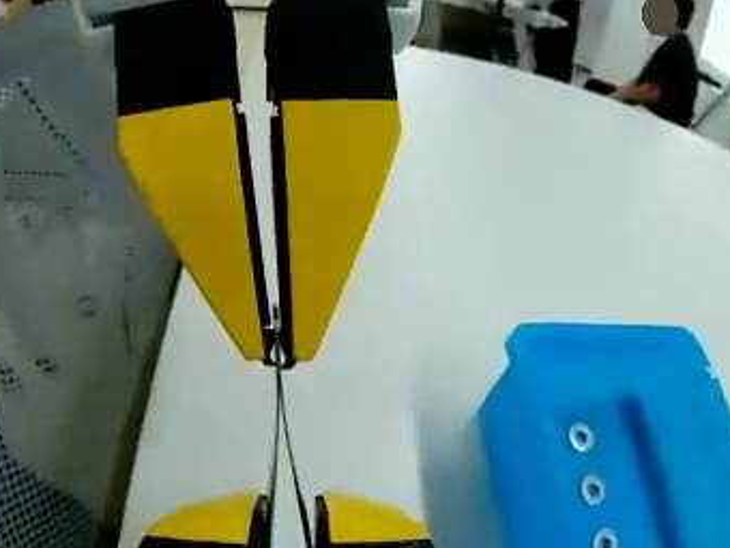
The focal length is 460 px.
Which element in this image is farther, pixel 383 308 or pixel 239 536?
pixel 383 308

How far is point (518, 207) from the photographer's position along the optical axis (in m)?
0.344

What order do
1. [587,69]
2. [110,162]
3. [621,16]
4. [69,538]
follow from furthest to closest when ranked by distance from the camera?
[587,69]
[621,16]
[110,162]
[69,538]

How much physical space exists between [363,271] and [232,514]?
0.597 feet

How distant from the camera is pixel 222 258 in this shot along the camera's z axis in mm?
71

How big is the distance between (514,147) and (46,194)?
0.408 m

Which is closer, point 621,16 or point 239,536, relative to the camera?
point 239,536

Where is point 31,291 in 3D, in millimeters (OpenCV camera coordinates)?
(-144, 8, 159)

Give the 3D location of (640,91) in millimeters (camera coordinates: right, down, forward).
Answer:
(1203, -748, 1555)

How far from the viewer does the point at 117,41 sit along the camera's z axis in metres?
0.064

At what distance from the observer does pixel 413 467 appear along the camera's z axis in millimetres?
176

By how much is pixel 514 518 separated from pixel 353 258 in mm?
136

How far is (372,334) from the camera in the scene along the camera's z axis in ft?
0.735

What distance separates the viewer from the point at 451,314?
244mm

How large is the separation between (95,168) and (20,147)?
45 mm

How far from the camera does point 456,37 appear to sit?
2.420 metres

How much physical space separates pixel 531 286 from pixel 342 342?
133 millimetres

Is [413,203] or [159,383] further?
[413,203]

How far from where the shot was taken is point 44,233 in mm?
168

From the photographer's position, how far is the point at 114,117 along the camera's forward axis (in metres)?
0.204

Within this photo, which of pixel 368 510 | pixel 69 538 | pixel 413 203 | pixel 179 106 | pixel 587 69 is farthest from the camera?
pixel 587 69

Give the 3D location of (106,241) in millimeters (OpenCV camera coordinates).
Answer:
(-130, -17, 202)

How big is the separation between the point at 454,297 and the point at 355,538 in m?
0.186
